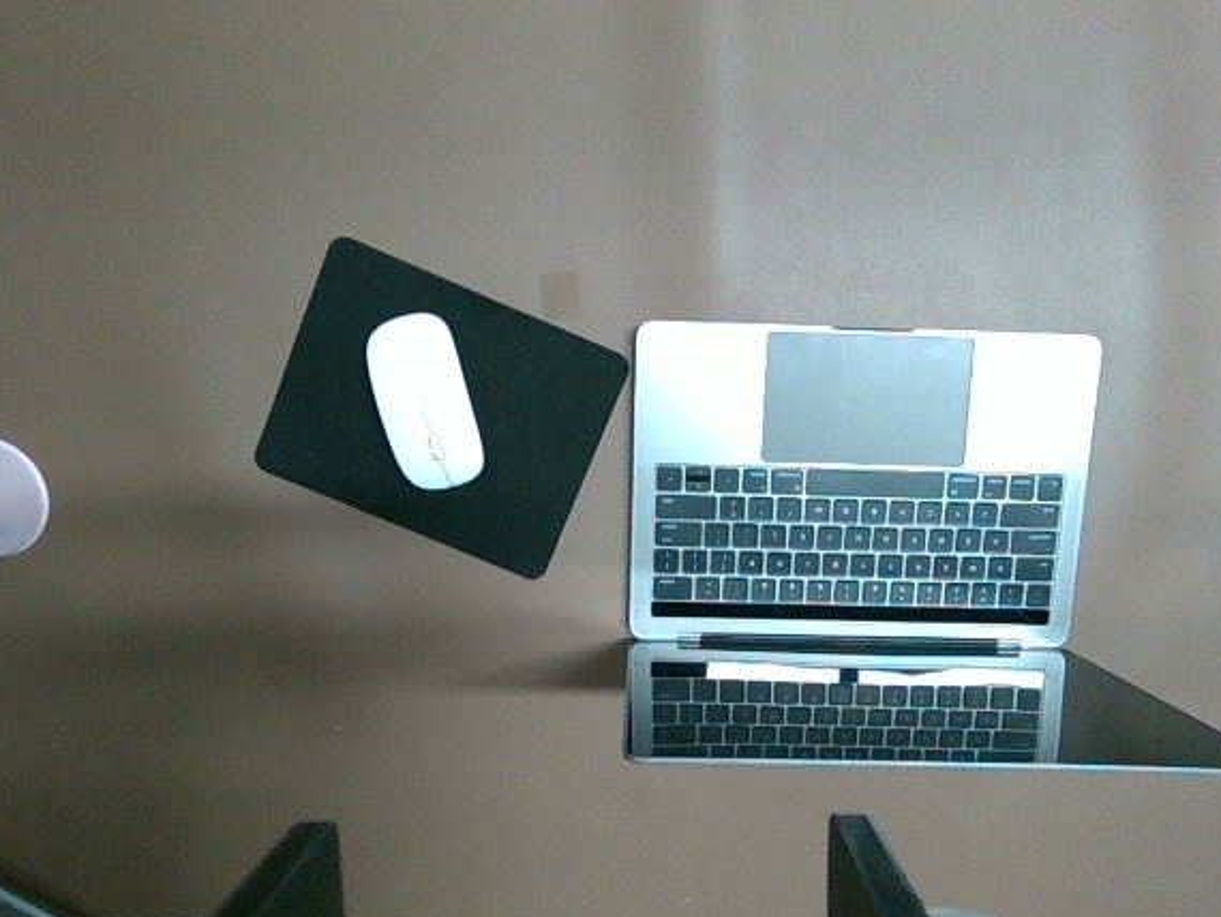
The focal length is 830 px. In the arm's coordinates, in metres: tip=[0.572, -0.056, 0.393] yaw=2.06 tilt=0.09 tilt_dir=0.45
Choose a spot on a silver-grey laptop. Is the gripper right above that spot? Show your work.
Silver-grey laptop: at (860, 498)
Where the gripper would land: (627, 510)
Offset right in the image ≈ 0.154 m
Offset up in the image ≈ 0.005 m
Image right, in the arm's axes = (cos(yaw), sin(yaw)) = (cos(2.06), sin(2.06)) = (-0.470, 0.883)
Image up, in the arm's axes = (-sin(yaw), cos(yaw)) = (-0.883, -0.470)
Move = offset right × image right + offset up × image up = 0.154 × (-0.470, 0.883) + 0.005 × (-0.883, -0.470) = (-0.077, 0.134) m
Target = tip + move = (0.572, -0.056) + (-0.077, 0.134) = (0.495, 0.078) m
Distance to move = √((-0.077)² + 0.134²) = 0.155 m
Lined up (within 0.02 m)? 0.155 ≥ 0.02, so no
